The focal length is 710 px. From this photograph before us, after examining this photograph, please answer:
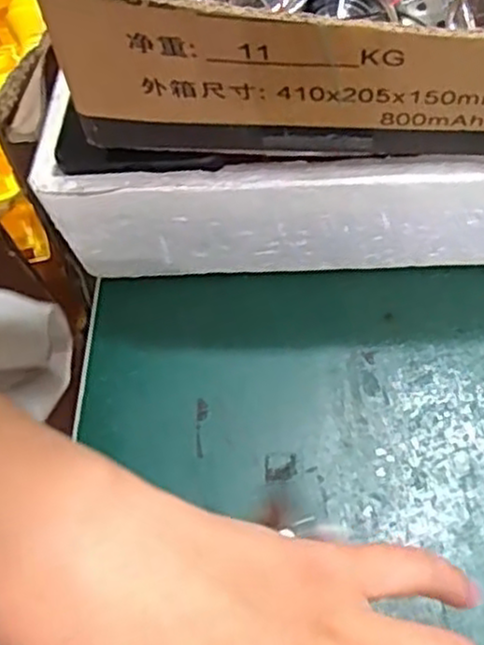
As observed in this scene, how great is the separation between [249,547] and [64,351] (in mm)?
211

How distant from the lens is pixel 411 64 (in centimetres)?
25.0

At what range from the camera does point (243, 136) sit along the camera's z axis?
1.010ft

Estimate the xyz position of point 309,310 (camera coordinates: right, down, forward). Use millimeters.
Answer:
(36, -7, 376)

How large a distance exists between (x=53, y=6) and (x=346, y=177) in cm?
13.7

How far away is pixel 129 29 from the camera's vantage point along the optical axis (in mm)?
255

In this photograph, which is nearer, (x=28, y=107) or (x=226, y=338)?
(x=226, y=338)

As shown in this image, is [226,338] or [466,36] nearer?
[466,36]

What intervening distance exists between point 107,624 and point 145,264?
20.9 cm

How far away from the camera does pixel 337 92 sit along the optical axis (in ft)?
0.885

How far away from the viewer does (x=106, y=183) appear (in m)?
0.332

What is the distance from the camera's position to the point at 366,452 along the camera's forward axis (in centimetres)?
33.7

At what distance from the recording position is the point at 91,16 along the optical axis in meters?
0.255

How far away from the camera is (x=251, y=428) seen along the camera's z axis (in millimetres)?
352

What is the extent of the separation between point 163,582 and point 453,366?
19.2 cm

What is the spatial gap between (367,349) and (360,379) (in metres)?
0.016

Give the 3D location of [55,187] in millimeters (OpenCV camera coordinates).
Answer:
(-83, -63, 336)

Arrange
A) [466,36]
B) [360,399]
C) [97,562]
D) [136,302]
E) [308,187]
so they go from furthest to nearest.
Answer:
1. [136,302]
2. [360,399]
3. [308,187]
4. [466,36]
5. [97,562]

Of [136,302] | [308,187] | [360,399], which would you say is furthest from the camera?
[136,302]

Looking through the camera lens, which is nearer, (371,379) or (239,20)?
(239,20)

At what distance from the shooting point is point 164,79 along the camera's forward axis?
10.91 inches

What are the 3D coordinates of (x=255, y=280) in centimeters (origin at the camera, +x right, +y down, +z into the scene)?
(0.8, -2.4, 38.9)

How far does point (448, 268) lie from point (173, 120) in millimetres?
167
